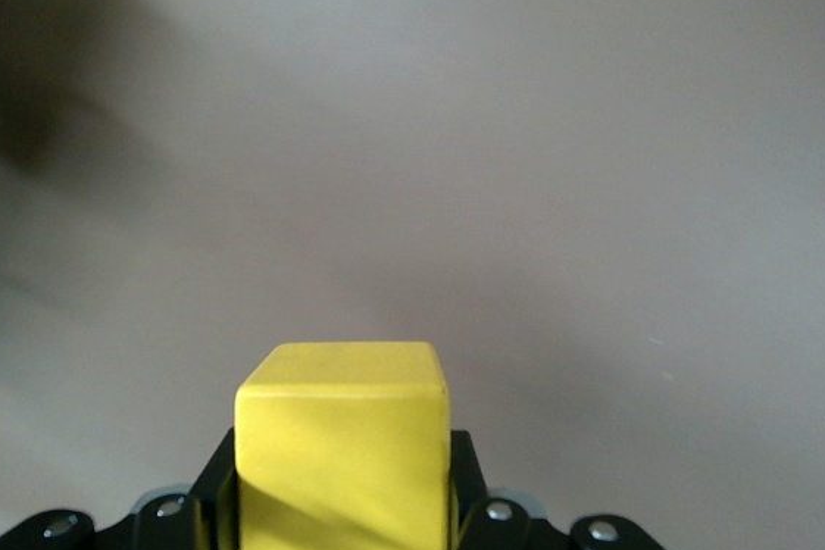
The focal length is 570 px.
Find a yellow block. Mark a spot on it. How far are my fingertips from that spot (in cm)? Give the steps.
Where the fingertips would meet: at (353, 461), depth: about 16.4 cm
Yellow block: at (343, 421), depth: about 13.2 cm
Ahead = object depth - fingertip depth = 13.2 - 16.4 = -3.2 cm
Right of the fingertips: about 0.0 cm
Down from the fingertips: about -2.1 cm
Total distance = sqrt(ahead^2 + right^2 + down^2) = sqrt((-3.2)^2 + 0.0^2 + (-2.1)^2) = 3.8 cm
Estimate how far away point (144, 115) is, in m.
0.43
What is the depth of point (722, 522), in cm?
45.5
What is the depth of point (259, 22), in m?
0.41
